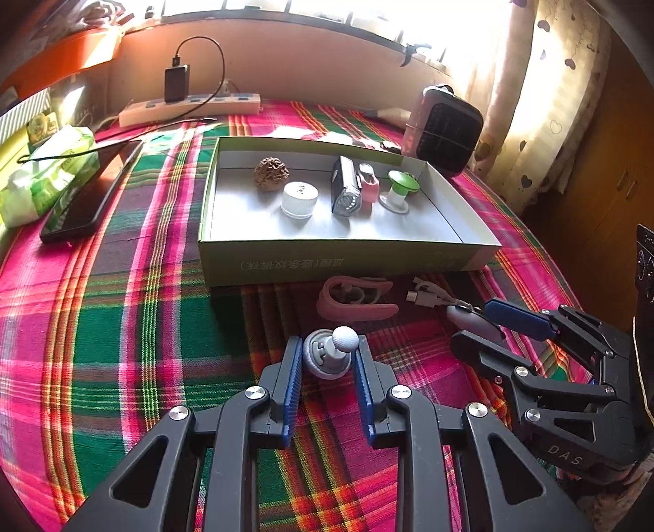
**camera to the white ball near (344, 337) longer than camera to the white cap near (300, 200)?
[A] Yes
[B] No**
[B] No

**In terms of distance to the camera, which is greater: the black light near (346, 190) or the pink clip near (370, 190)?
[A] the pink clip
[B] the black light**
[A] the pink clip

**Can you tell me whether the walnut near (272, 174) or the small heater near (443, 127) is closer to the camera?
[A] the walnut
[B] the small heater**
[A] the walnut

**Please tell me the depth of the spot at (185, 147) as seen from the camera.
[A] 16.8 centimetres
[B] 24.4 centimetres**
[B] 24.4 centimetres

**Check the photo: how much farther is the green suction cup near (402, 186) than the spot at (174, 192)?
[A] 3.3 centimetres
[B] 4.9 centimetres**
[A] 3.3 centimetres

**Answer this for the image: the spot at (216, 145) closer to the camera than the spot at (359, 478)?
[A] Yes
[B] No**
[B] No

**The spot at (277, 296) and the spot at (320, 415): which one is nearer to the camera?
[A] the spot at (320, 415)
[B] the spot at (277, 296)**
[A] the spot at (320, 415)

**The spot at (212, 314): more than 8 centimetres from the lens or not?
[A] Yes
[B] No**
[A] Yes

